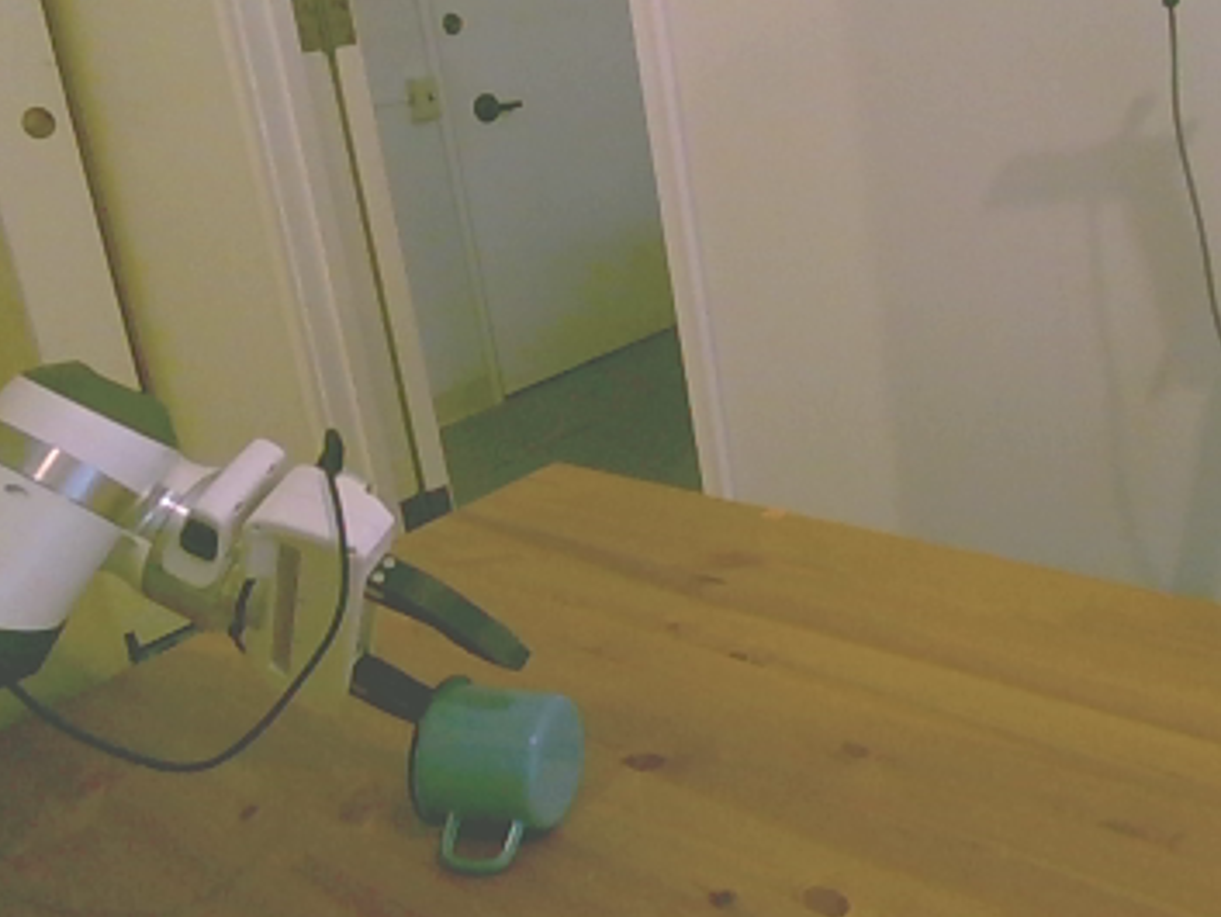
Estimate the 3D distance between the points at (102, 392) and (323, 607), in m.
0.176
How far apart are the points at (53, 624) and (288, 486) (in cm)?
13.8
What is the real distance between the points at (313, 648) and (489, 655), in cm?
12.8
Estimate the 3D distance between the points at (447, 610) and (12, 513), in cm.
23.4
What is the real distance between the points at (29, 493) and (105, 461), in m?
0.039
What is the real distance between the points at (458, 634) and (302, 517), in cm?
11.1
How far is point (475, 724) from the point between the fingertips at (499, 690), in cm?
4.1
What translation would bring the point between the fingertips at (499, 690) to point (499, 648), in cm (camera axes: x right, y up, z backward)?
0.7, 3.4, 3.5
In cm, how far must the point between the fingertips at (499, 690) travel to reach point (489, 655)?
5.1
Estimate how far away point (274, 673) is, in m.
0.871
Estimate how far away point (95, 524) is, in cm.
73.3
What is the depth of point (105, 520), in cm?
73.9
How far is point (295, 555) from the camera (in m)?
0.779
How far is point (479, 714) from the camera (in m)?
0.854
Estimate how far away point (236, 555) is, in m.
0.781
